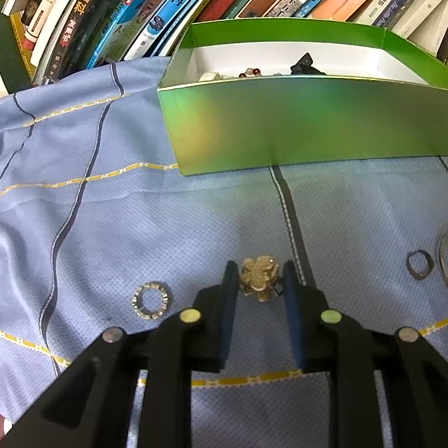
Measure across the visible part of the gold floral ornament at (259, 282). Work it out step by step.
Actual span ≈ 2.3 cm
Endpoints: (259, 256), (259, 301)
Apparent span = 301 − 256 = 45 px
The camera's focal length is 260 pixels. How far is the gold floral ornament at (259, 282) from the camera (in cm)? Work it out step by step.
Distance = focal length × actual span ÷ apparent span = 260 × 2.3 ÷ 45 = 13.3 cm
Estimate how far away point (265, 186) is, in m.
0.18
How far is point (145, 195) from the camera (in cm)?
17.7
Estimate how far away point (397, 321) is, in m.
0.12
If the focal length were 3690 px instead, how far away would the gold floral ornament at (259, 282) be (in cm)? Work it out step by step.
Distance = focal length × actual span ÷ apparent span = 3690 × 2.3 ÷ 45 = 188.6 cm
